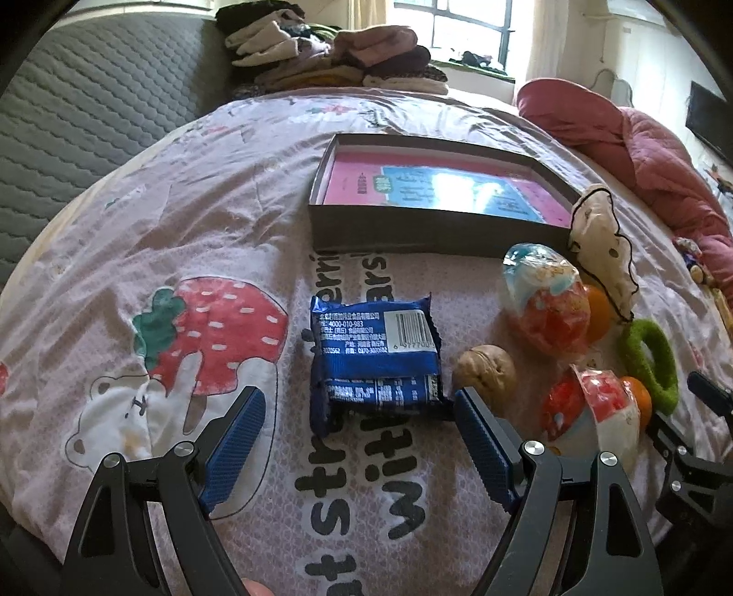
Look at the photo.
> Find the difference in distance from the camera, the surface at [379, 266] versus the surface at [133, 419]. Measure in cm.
Roughly 8.0 centimetres.
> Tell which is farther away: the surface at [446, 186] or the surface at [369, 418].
The surface at [446, 186].
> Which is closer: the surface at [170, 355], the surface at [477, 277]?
The surface at [170, 355].
